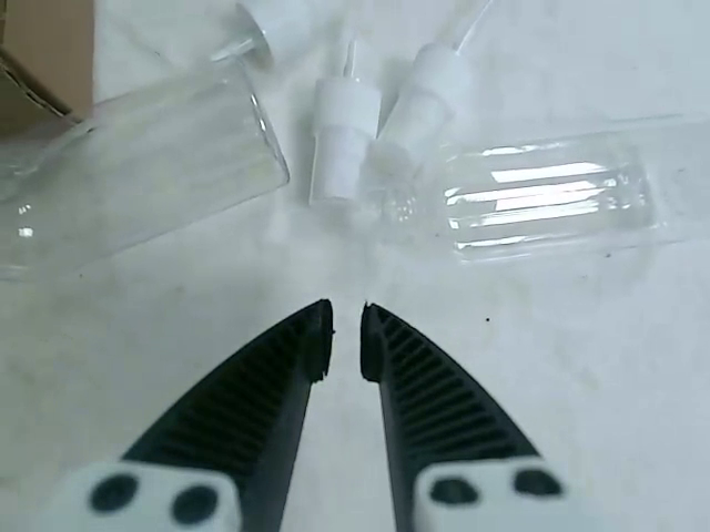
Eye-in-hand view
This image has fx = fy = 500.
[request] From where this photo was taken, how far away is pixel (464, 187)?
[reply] Around 192 millimeters.
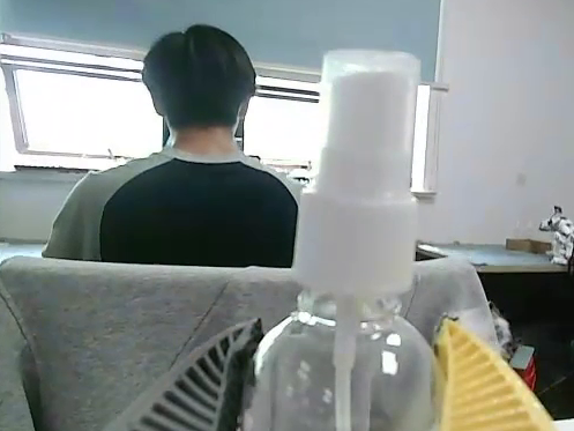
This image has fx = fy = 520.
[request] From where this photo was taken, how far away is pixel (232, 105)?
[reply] Around 1003 millimeters.
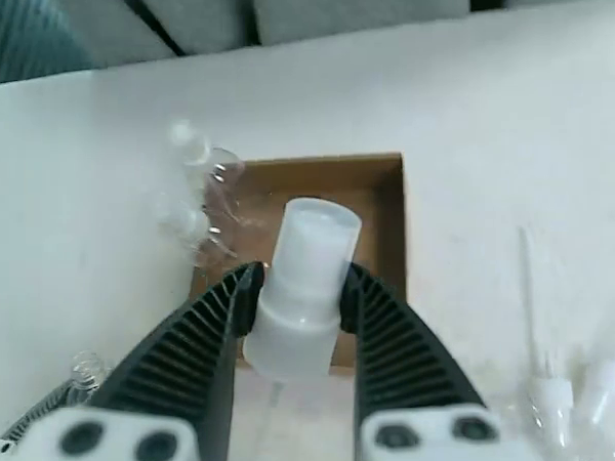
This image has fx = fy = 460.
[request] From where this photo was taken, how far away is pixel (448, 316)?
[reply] Around 334 millimeters.
